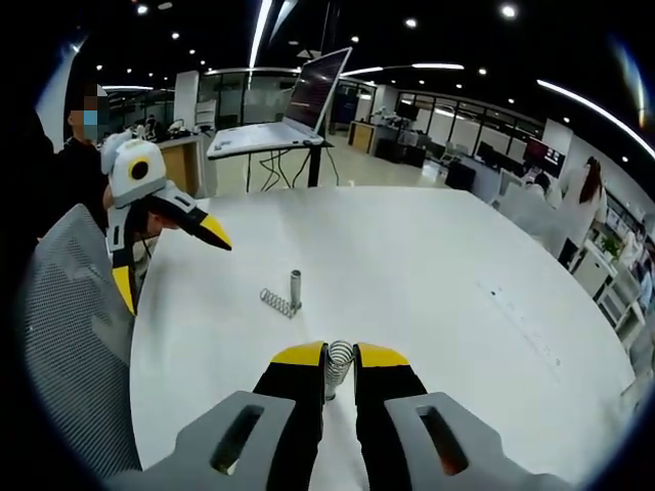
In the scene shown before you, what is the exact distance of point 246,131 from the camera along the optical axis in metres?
0.538

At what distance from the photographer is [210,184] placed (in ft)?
6.631

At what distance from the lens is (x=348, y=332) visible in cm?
24.8

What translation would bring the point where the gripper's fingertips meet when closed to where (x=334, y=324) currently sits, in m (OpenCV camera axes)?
(-0.006, 0.031, 0.130)

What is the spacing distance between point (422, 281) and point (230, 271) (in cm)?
30.6

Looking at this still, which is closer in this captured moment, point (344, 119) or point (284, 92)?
point (284, 92)

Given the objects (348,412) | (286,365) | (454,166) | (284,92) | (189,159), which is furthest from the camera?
(284,92)

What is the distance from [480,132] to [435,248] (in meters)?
6.130

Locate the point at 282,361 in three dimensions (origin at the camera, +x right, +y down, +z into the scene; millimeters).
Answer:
(-24, 50, 85)

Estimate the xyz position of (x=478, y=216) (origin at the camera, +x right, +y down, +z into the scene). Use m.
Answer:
(0.519, -0.121, 0.661)

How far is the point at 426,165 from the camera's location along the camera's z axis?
4921mm

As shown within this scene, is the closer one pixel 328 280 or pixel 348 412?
pixel 348 412

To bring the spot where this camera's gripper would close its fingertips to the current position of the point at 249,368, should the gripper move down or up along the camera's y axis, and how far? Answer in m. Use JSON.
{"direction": "down", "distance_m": 0.064}

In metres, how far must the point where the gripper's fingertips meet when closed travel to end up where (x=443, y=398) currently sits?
0.081

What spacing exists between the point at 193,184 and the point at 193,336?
210.5 cm

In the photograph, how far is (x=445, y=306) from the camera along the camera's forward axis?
30.1cm

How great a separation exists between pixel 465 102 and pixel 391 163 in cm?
311.6

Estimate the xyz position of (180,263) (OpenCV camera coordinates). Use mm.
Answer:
(-257, 23, 290)

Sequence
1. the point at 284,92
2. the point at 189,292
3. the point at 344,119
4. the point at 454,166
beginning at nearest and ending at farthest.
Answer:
the point at 189,292 → the point at 454,166 → the point at 284,92 → the point at 344,119

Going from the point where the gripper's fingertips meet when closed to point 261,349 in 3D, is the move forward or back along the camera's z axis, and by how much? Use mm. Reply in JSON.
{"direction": "forward", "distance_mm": 87}

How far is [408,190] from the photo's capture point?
0.714m

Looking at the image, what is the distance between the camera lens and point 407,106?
3.896m

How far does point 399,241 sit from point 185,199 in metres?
0.384

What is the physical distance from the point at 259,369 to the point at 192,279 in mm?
174

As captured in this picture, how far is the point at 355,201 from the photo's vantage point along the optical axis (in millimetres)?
560

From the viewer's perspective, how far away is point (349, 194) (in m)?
0.588

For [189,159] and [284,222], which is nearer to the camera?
[284,222]
